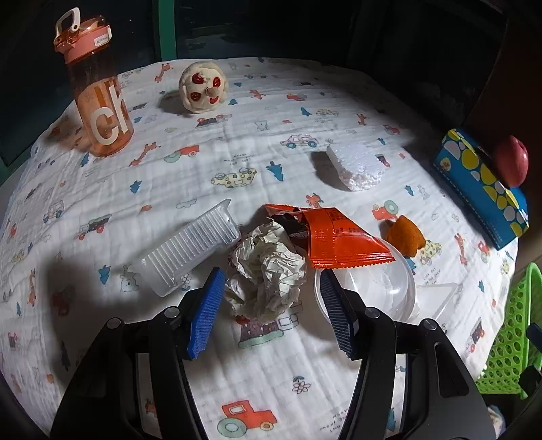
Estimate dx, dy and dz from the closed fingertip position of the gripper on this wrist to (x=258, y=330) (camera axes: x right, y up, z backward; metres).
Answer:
(-0.010, -0.049, -0.011)

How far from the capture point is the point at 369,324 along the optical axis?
0.067 metres

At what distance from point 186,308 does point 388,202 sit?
0.789 ft

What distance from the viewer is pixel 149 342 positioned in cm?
5.3

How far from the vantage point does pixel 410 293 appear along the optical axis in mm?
148

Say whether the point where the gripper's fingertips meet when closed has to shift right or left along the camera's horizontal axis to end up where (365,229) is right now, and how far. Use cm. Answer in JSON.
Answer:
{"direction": "right", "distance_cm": 9.7}

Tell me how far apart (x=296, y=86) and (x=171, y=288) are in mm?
454

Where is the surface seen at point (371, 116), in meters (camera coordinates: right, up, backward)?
(0.203, 0.209, -0.357)

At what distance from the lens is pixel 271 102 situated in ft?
1.091

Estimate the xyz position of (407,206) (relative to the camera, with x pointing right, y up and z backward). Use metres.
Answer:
(0.172, 0.016, -0.229)

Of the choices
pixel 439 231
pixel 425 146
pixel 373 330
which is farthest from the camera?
pixel 425 146

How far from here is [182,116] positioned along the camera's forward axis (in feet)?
0.943

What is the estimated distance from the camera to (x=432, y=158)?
310 mm

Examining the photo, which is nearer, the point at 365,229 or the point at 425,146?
the point at 365,229

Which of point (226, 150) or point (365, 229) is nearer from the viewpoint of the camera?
point (365, 229)

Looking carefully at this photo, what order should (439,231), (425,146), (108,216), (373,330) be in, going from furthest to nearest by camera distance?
(425,146), (439,231), (108,216), (373,330)

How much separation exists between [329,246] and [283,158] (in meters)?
0.160

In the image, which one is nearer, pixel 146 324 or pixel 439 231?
pixel 146 324

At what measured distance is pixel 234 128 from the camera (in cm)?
27.5

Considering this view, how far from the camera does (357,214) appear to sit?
0.212 m

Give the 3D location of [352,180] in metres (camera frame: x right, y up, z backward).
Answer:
(0.087, 0.042, -0.214)

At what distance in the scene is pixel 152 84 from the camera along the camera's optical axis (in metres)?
0.336

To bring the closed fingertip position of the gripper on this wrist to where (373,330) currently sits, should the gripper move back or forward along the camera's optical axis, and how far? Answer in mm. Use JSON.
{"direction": "back", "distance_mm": 68}

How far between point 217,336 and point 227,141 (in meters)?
0.225

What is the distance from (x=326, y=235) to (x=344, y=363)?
108mm

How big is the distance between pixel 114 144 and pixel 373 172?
13.63 inches

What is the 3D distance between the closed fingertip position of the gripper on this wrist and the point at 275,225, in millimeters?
31
